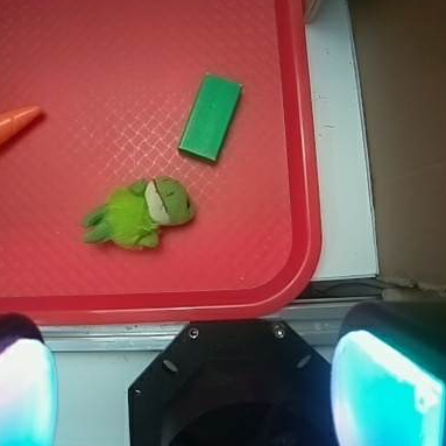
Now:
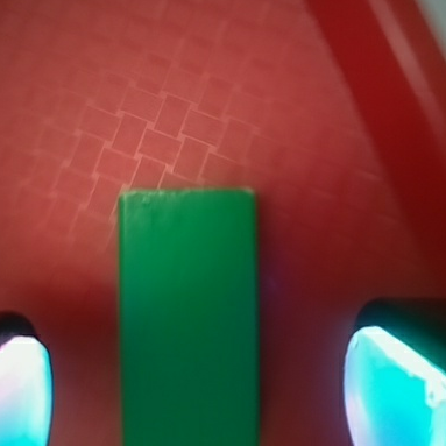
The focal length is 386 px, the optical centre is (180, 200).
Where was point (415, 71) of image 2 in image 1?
[296, 74]
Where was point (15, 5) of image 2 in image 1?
[184, 10]
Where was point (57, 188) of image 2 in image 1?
[176, 71]
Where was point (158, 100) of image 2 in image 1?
[218, 57]
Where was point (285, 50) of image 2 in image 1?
[263, 58]
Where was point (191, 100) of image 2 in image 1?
[228, 61]
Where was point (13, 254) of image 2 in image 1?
[152, 85]
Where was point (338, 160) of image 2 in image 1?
[267, 96]
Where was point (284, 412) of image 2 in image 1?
[220, 169]
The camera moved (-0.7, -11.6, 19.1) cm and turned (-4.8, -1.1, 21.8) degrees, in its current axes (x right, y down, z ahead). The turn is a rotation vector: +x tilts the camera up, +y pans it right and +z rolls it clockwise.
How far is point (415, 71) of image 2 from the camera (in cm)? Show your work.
Same point in image 1: (296, 74)
Lens distortion: too large to triangulate
Estimated depth ~ 8.6 cm
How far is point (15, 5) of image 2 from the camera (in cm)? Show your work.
Same point in image 1: (184, 10)
Lens distortion: too large to triangulate
Estimated depth ~ 10.3 cm
